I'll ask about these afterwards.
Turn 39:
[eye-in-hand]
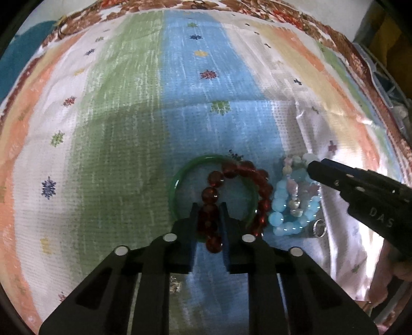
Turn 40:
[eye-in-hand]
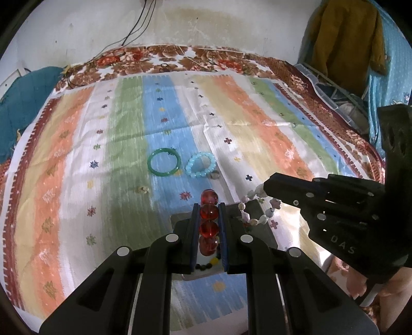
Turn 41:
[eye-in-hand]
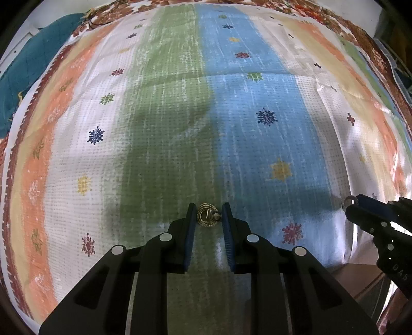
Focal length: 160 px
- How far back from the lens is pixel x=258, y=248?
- About 6.6 centimeters.
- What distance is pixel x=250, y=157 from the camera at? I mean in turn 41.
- About 13.9 centimeters from the camera.
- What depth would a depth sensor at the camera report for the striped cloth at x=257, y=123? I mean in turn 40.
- The depth is 47.8 centimeters.
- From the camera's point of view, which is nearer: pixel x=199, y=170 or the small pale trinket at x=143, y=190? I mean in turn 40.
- That would be the small pale trinket at x=143, y=190.
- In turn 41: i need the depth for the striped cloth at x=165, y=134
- I'd estimate 14.4 centimeters.
